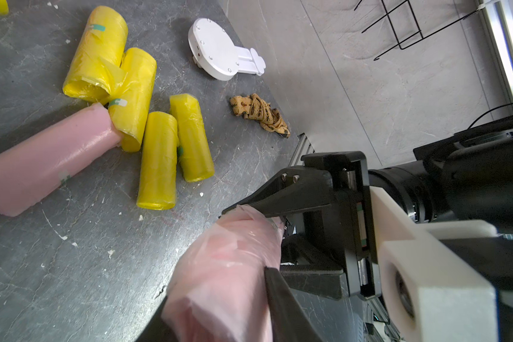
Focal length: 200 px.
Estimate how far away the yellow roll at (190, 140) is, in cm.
31.6
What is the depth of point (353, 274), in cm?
12.9
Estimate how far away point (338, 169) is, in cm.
13.4
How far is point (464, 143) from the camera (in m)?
0.129
